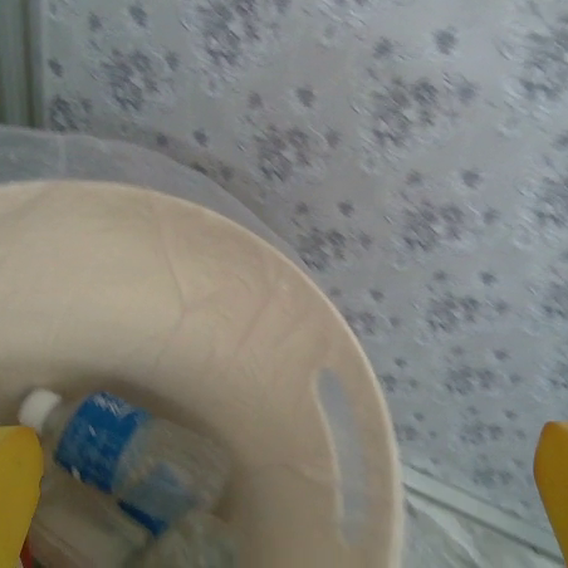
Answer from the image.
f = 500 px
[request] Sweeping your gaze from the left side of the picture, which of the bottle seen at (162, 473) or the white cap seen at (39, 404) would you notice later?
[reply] the bottle
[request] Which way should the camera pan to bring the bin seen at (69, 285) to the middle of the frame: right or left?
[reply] left
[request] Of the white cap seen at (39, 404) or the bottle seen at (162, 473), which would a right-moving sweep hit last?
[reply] the bottle
